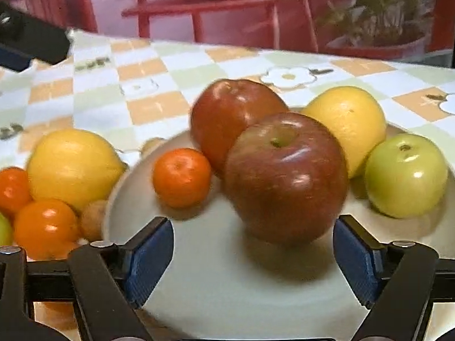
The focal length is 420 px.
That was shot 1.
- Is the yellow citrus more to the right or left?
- Left.
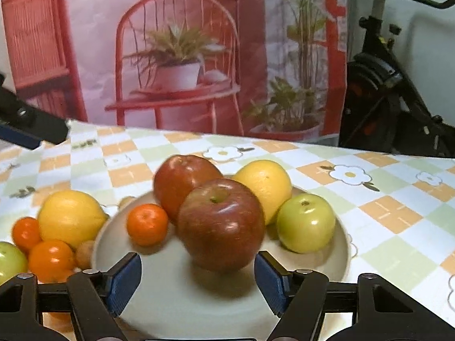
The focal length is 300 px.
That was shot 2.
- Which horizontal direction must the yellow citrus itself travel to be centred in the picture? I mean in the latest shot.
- Right.
